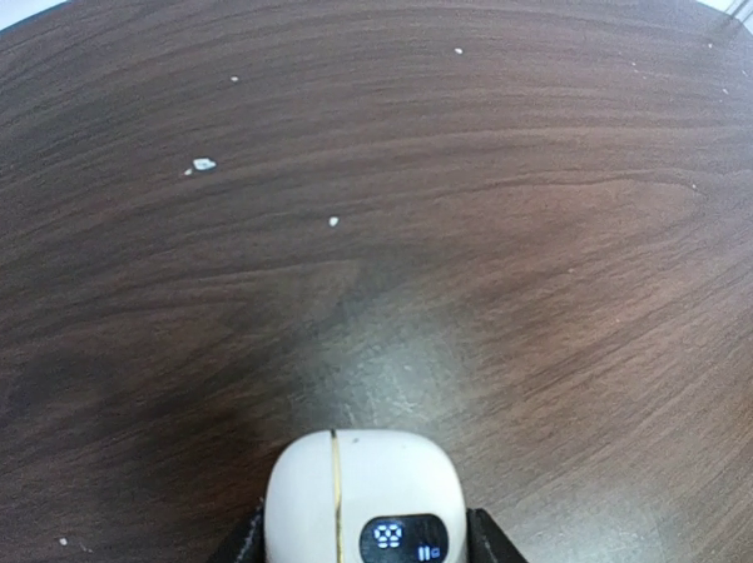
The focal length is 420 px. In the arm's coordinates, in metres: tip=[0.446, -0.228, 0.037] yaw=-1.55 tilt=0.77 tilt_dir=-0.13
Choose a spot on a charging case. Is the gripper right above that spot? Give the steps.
Charging case: pixel (365, 519)
Spot straight below the gripper: (367, 531)
Error right in the picture ~ -0.004 m
Error up in the picture ~ 0.007 m
Picture right, in the arm's axes = (cos(yaw), sin(yaw)) = (cos(-1.55), sin(-1.55)) = (0.021, -1.000)
Picture up, in the arm's axes = (-sin(yaw), cos(yaw)) = (1.000, 0.021)
Move = error right * picture right + error up * picture up = -0.004 * (0.021, -1.000) + 0.007 * (1.000, 0.021) = (0.007, 0.004) m
New position = tip + move = (0.446, -0.228) + (0.007, 0.004) = (0.453, -0.224) m
Distance to move = sqrt(0.007**2 + 0.004**2) = 0.008 m
Lined up (within 0.02 m)? 0.008 < 0.02, so yes
